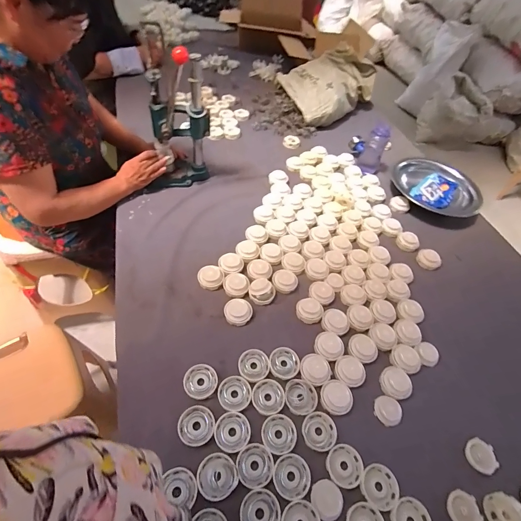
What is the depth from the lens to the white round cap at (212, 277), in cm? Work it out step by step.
Opposite edges: (197, 277), (224, 277)
Actual span parallel to the image plane ≈ 6.4 cm
Span in the image = 224 - 197 = 27 px
Focal length ≈ 310 px
Distance from the camera = focal length * actual span / span in the image = 310 * 6.4 / 27 = 73.5 cm
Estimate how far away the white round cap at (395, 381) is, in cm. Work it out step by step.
Opposite edges: (396, 367), (396, 400)
Actual span parallel to the image plane ≈ 6.6 cm
Span in the image = 400 - 367 = 33 px
Distance from the camera = focal length * actual span / span in the image = 310 * 6.6 / 33 = 62.0 cm
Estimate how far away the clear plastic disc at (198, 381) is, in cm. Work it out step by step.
Opposite edges: (200, 363), (200, 400)
Actual span parallel to the image plane ≈ 6.9 cm
Span in the image = 400 - 363 = 37 px
Distance from the camera = focal length * actual span / span in the image = 310 * 6.9 / 37 = 57.8 cm
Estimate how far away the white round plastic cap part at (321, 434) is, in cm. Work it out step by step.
Opposite edges: (319, 411), (319, 452)
Actual span parallel to the image plane ≈ 7.4 cm
Span in the image = 452 - 411 = 41 px
Distance from the camera = focal length * actual span / span in the image = 310 * 7.4 / 41 = 56.0 cm
